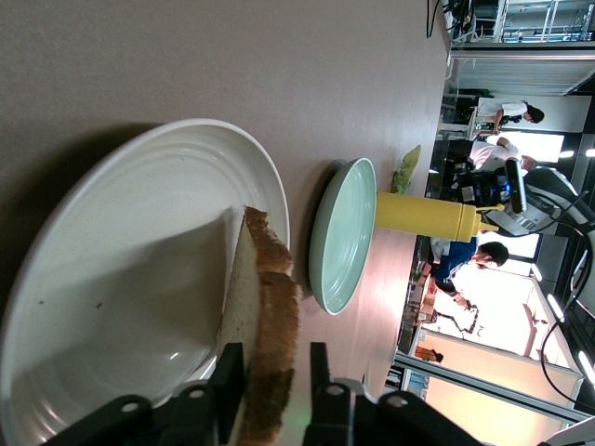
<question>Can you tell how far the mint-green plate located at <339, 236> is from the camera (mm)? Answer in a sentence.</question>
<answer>Relative to the camera, the mint-green plate located at <339, 236> sits at a depth of 489 millimeters.</answer>
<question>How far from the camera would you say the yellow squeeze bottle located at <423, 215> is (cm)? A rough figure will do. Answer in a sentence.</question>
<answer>From the lens, the yellow squeeze bottle located at <423, 215> is about 60 centimeters away.</answer>
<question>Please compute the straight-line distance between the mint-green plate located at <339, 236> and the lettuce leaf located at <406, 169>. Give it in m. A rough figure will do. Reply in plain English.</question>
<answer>Straight-line distance, the mint-green plate located at <339, 236> to the lettuce leaf located at <406, 169>: 0.36 meters.</answer>
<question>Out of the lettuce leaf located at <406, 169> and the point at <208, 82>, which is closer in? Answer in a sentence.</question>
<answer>Comparing how far the lettuce leaf located at <406, 169> and the point at <208, 82> are from the camera, the nearer is the point at <208, 82>.</answer>
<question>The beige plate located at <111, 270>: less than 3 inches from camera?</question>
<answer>No.</answer>
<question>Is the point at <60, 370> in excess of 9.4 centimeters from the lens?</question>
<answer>Yes.</answer>
